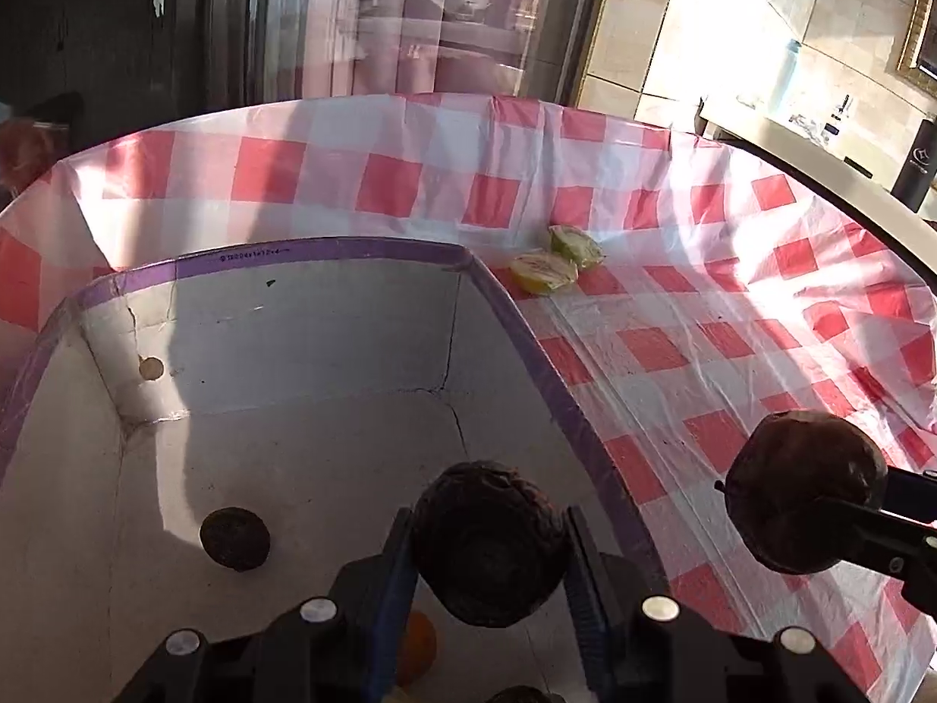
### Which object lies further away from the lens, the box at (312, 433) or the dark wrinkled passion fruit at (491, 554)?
box

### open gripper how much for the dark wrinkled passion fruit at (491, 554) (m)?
0.039

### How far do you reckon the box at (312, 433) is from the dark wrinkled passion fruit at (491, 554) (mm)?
218

